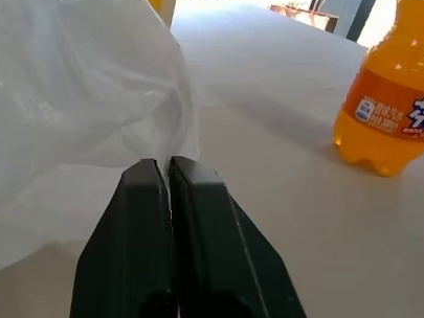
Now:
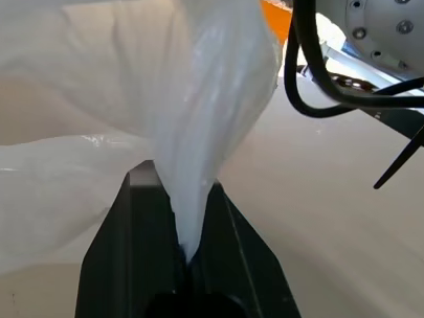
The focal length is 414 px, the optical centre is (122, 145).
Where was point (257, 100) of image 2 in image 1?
moved
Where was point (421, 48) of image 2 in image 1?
out of view
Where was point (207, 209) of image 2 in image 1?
on the gripper
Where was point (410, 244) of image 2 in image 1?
out of view
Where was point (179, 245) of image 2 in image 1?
on the gripper
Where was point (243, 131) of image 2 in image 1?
moved
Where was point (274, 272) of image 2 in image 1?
on the gripper
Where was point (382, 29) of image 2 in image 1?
out of view
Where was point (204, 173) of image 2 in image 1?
moved
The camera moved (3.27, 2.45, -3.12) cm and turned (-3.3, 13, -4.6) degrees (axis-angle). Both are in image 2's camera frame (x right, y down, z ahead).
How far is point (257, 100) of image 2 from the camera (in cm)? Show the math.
Same point in image 1: it moved, so can't triangulate
Depth by eye ≈ 7.8 cm
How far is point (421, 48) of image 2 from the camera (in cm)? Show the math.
Same point in image 1: out of view, so can't triangulate
Depth by eye ≈ 16.1 cm
